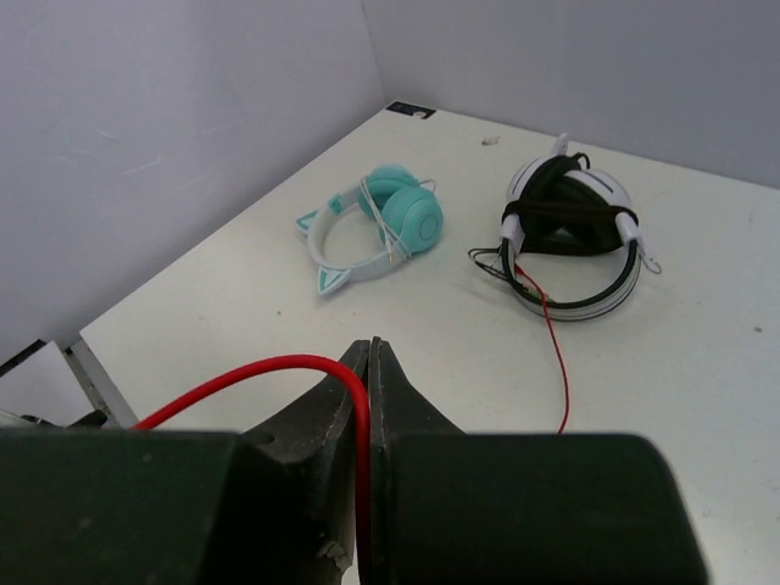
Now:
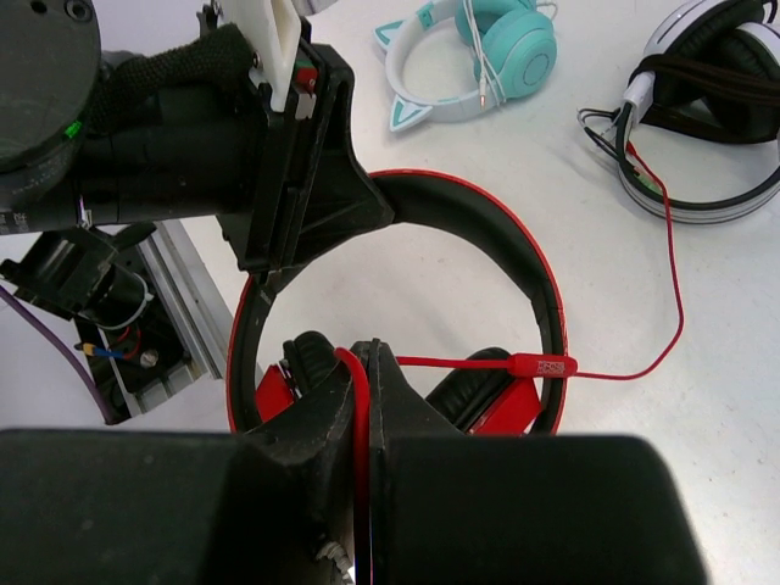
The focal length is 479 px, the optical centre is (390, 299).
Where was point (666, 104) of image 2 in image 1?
[535, 235]
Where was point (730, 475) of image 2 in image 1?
hidden
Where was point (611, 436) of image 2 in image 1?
on the gripper
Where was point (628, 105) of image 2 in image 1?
[505, 240]
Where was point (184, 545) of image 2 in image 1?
on the gripper
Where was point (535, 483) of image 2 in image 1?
on the gripper
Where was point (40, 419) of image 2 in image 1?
out of view
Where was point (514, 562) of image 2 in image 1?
on the gripper
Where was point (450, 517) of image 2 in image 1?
on the gripper
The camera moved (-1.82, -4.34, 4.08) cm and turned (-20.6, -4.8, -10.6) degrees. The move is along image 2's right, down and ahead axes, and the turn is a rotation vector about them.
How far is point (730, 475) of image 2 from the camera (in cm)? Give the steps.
Same point in image 1: hidden, so can't triangulate
Depth by eye ≈ 34.7 cm
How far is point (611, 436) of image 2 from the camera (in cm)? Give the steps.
Same point in image 1: it moves with the camera, so can't triangulate
Depth by eye ≈ 3.4 cm
